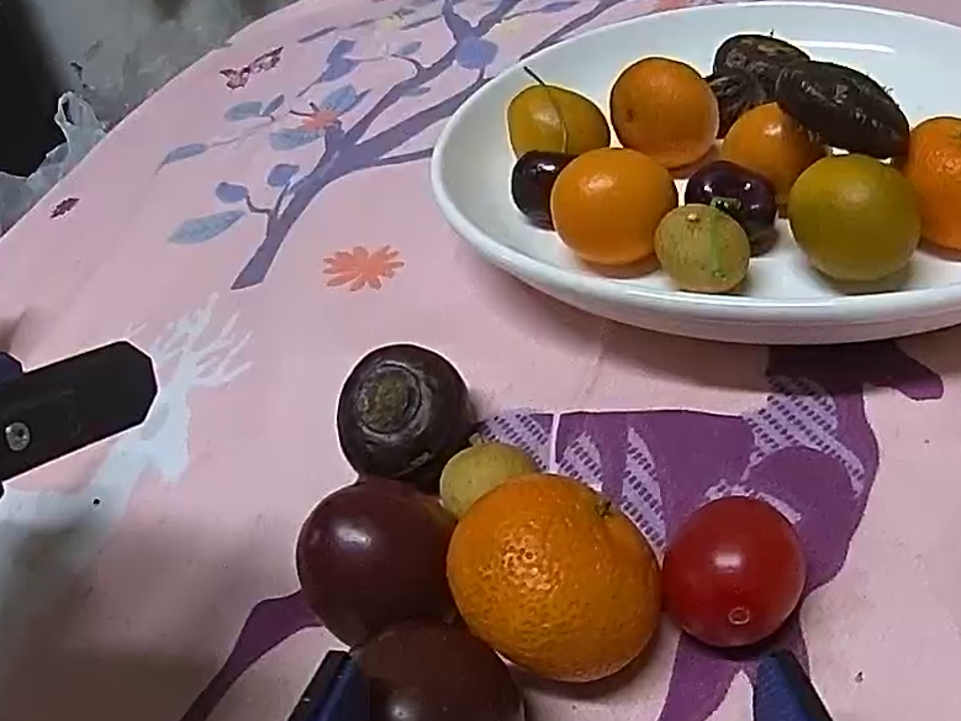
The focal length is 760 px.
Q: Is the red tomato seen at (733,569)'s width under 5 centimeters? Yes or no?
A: yes
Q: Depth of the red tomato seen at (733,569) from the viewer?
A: Maybe 14.1 centimeters.
